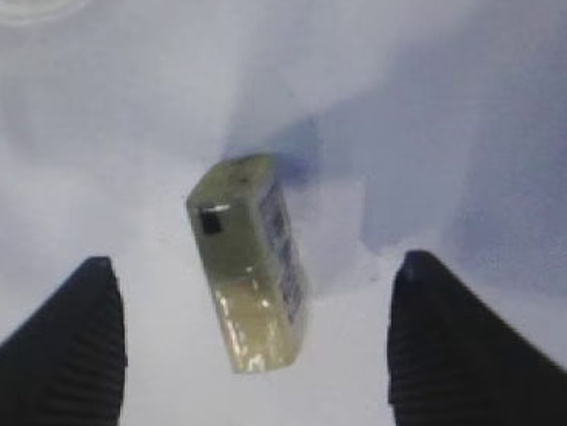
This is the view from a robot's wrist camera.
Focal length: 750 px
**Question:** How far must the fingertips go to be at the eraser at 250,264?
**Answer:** 5mm

